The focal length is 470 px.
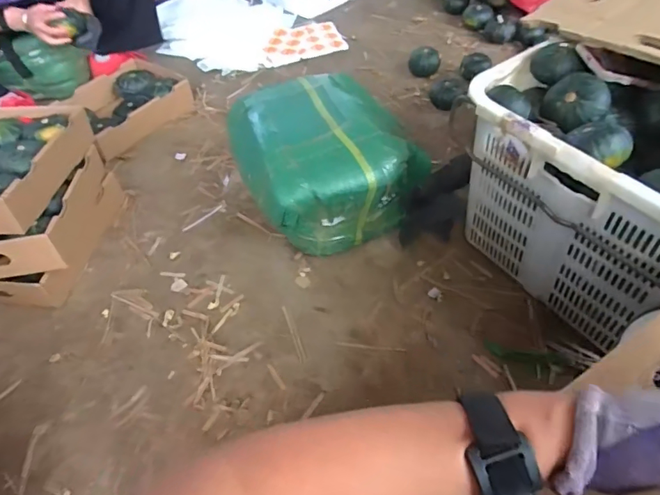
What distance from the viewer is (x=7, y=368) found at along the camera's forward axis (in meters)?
0.871

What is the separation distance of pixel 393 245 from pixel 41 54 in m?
1.235

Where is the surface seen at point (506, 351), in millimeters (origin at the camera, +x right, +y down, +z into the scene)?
(314, 185, 838)

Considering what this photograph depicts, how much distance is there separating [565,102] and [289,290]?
596 mm

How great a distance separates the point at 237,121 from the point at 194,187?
26.8cm

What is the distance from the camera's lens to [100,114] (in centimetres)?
138.3

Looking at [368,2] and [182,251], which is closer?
[182,251]

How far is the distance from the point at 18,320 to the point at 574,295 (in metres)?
1.070

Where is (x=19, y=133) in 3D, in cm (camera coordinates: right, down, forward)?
(-67.9, -25.0, 103.3)

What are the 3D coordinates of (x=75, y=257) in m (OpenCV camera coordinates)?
(-0.534, 0.021, 0.990)

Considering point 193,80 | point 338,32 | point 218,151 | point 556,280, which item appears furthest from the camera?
point 338,32

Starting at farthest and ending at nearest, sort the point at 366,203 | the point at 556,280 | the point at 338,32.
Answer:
the point at 338,32, the point at 366,203, the point at 556,280

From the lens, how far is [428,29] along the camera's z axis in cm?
160.6

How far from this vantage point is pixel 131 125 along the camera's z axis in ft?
4.277

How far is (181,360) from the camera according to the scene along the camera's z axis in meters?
0.878

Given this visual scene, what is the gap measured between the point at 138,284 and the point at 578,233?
0.843 m

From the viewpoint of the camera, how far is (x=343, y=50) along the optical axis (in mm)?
1598

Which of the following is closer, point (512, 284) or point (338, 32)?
point (512, 284)

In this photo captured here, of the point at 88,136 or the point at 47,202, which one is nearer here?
the point at 47,202

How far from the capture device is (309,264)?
1.010 m

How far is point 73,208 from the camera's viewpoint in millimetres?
970

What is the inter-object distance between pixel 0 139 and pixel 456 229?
1001 millimetres

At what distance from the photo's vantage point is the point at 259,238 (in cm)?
106.7
